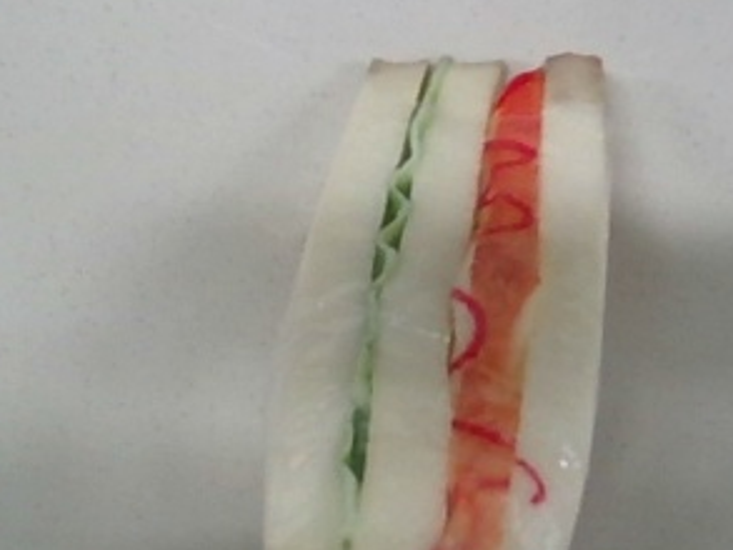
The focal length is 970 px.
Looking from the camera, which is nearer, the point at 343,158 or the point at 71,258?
the point at 343,158

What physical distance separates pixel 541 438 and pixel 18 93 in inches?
5.26

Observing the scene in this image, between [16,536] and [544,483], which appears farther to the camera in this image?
[16,536]

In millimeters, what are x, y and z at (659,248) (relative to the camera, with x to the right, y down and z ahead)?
(62, -6, 201)

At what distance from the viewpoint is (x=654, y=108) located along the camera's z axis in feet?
0.641

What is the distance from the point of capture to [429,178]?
16.6cm

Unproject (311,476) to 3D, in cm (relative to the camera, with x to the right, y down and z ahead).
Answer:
(-0.7, 2.8, 13.5)

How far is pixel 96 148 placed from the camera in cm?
20.9

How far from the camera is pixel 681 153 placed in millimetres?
197

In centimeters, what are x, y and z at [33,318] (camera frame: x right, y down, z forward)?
(-7.1, 1.0, 21.9)

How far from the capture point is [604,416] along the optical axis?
210 mm

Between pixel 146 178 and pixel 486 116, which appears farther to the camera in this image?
pixel 146 178

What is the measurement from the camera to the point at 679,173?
197 mm

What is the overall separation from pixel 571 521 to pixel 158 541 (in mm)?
126

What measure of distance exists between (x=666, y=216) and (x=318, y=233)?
8.0cm

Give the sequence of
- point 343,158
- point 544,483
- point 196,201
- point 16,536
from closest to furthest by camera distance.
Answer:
point 544,483 < point 343,158 < point 196,201 < point 16,536

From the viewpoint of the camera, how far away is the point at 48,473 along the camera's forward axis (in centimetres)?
22.6

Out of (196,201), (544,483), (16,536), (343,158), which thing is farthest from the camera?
(16,536)

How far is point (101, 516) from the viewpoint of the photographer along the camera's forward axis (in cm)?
22.7

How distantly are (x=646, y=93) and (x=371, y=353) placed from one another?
0.295 ft

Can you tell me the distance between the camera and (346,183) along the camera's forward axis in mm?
170

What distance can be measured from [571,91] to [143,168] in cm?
8.9

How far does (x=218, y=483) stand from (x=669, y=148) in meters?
0.124
